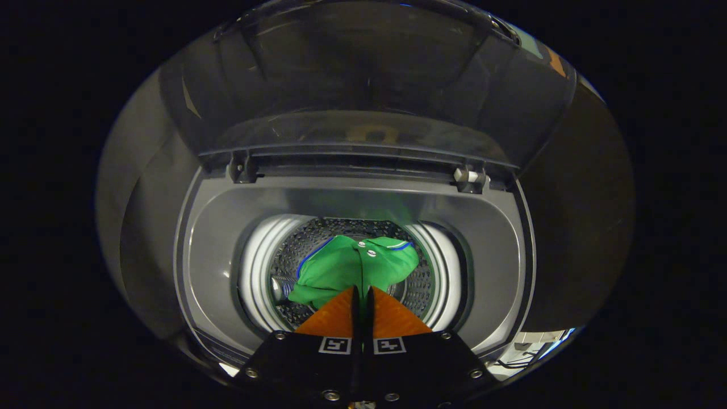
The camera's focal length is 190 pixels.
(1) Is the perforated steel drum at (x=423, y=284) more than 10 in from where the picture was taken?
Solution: no
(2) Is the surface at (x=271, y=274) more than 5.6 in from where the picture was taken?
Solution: yes
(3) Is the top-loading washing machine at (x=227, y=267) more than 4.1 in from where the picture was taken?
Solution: yes
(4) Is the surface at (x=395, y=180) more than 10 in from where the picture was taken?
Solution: no
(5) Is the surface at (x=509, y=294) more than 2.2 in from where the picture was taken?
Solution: yes
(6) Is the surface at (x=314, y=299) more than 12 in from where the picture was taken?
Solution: no
